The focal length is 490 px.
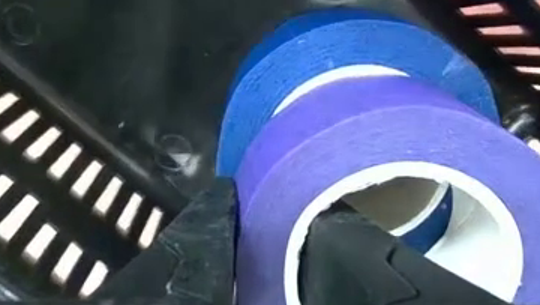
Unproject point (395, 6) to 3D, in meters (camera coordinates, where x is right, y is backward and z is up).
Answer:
(0.032, -0.127, 0.038)

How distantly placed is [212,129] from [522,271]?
7.9 cm

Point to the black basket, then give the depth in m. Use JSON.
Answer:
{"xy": [35, 17], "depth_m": 0.120}

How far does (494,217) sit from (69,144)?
9.9 cm

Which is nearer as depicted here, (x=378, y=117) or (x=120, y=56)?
(x=378, y=117)

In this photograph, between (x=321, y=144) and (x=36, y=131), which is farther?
(x=36, y=131)

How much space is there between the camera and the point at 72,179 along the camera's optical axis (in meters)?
0.117

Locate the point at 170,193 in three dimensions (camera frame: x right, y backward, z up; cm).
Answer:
(-2.9, -13.8, -1.1)

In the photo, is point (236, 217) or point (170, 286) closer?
point (170, 286)

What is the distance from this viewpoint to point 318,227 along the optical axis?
0.275 feet

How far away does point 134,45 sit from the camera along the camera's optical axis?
125 mm

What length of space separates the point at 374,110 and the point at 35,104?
0.298 feet

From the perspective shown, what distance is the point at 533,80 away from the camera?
0.122 m

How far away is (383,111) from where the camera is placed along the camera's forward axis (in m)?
0.080

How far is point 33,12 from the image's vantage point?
0.119 meters

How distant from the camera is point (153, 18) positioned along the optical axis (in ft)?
0.404

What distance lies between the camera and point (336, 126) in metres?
0.080

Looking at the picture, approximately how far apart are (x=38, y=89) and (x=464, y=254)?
0.110m
